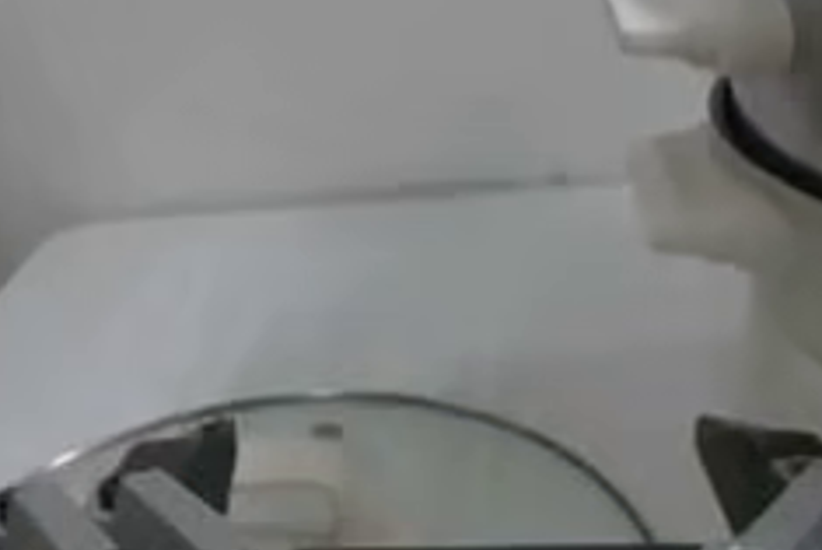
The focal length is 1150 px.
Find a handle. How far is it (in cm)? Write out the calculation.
Location: (704, 15)
Opposite edges: (610, 10), (788, 10)
Size in the image = 788 - 610 = 178 px
Real size ≈ 5.1 cm
Distance from the camera = focal length · real size / size in the image = 1150 · 5.1 / 178 = 32.9 cm
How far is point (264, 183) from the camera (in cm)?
74.0
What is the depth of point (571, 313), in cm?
56.8
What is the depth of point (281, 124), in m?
0.726
